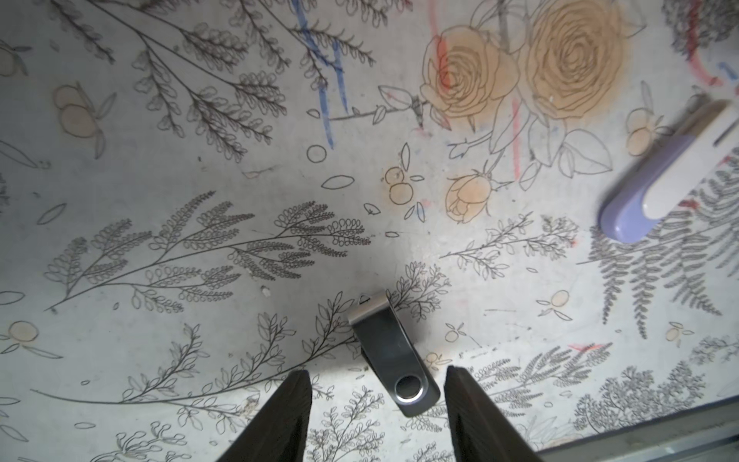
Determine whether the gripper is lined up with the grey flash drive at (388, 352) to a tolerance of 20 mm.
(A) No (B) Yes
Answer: (B)
